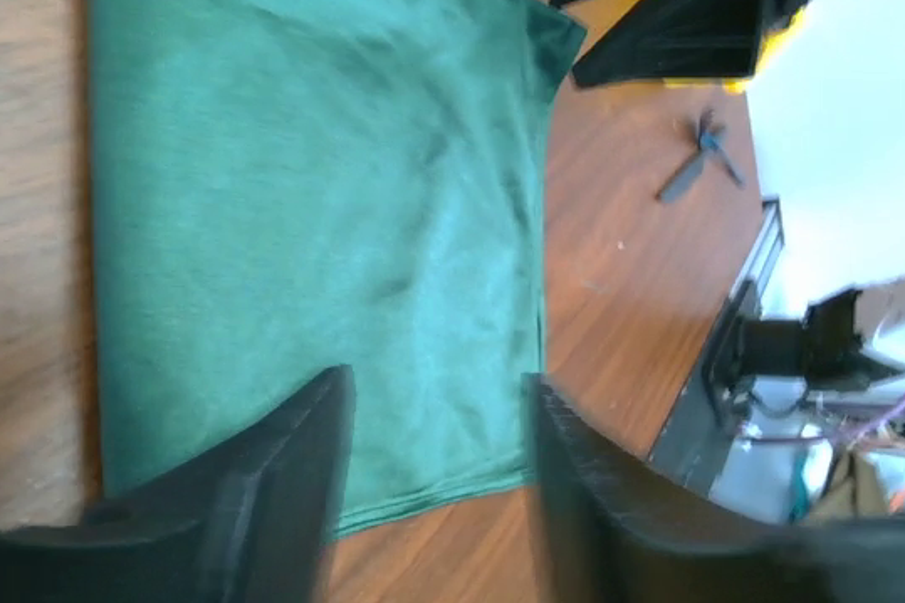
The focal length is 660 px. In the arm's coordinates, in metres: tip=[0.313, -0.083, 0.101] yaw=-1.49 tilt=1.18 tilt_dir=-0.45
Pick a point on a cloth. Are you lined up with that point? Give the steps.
Cloth: at (323, 94)
Where the gripper would land, going straight down: (212, 368)
Error right in the picture ≈ 0.041 m
Error up in the picture ≈ 0.100 m
Picture right, in the arm's axes = (cos(yaw), sin(yaw)) = (cos(-1.49), sin(-1.49)) = (0.081, -0.997)
Picture up, in the arm's axes = (-sin(yaw), cos(yaw)) = (0.997, 0.081)
Move = error right × picture right + error up × picture up = 0.041 × (0.081, -0.997) + 0.100 × (0.997, 0.081) = (0.103, -0.033) m
Goal = tip + move = (0.313, -0.083) + (0.103, -0.033) = (0.416, -0.116) m
Length of the move = √(0.103² + (-0.033)²) = 0.108 m
Lined up (within 0.02 m)? 0.108 ≥ 0.02, so no
